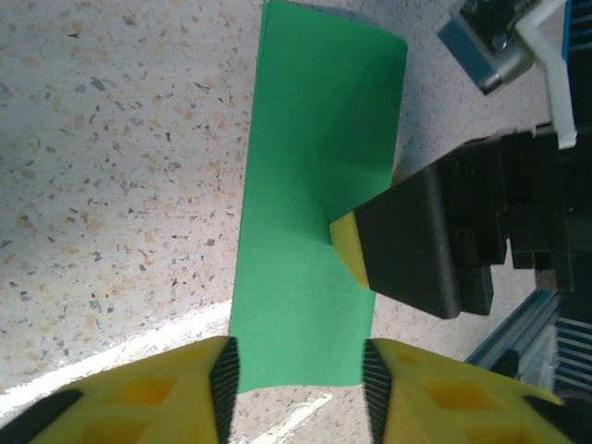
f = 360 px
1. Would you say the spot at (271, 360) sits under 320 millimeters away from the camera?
Yes
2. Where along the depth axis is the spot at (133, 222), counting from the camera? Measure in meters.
0.138 meters
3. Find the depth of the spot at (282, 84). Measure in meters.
0.178 meters
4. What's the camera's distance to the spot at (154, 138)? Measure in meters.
0.140 meters
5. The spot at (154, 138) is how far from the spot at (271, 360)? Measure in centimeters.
12.5 centimeters
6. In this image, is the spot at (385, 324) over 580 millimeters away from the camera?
No
